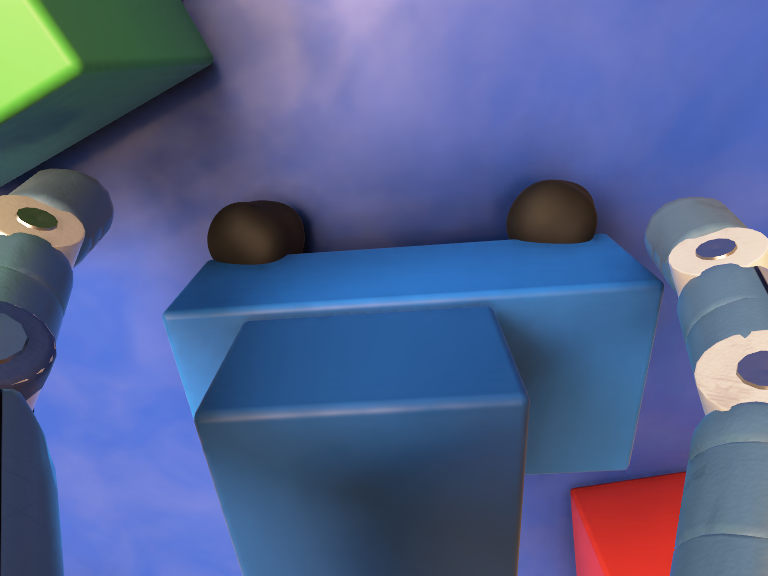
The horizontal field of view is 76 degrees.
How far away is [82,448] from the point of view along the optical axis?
0.686 feet

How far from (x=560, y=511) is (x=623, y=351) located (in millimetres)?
137

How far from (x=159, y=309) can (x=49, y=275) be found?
0.328 feet

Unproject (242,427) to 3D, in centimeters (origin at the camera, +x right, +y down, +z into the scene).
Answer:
(-2.5, 2.5, 8.6)

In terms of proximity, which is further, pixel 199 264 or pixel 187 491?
pixel 187 491

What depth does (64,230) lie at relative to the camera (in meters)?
0.093

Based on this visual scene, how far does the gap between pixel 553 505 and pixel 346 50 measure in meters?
0.206

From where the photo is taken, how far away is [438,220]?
0.535 ft

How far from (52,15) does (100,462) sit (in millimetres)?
194

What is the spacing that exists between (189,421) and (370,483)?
136 millimetres

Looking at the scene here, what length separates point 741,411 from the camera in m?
0.063

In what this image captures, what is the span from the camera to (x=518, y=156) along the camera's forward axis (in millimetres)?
154

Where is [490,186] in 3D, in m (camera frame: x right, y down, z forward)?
(0.034, -0.033, 0.158)

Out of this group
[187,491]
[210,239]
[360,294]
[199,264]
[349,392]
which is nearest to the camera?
[349,392]

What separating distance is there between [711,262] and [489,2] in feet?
0.304

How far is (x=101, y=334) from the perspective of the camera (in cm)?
18.4

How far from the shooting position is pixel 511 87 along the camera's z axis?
0.145 meters

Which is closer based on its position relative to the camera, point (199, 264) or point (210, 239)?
point (210, 239)

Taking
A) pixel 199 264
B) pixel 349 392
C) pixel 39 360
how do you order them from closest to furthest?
pixel 39 360 < pixel 349 392 < pixel 199 264

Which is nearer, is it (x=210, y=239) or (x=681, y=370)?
(x=210, y=239)

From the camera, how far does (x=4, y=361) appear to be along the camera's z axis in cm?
6.4

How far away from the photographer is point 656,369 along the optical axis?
189mm

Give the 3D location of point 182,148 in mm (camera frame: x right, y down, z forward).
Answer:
(-63, -44, 153)
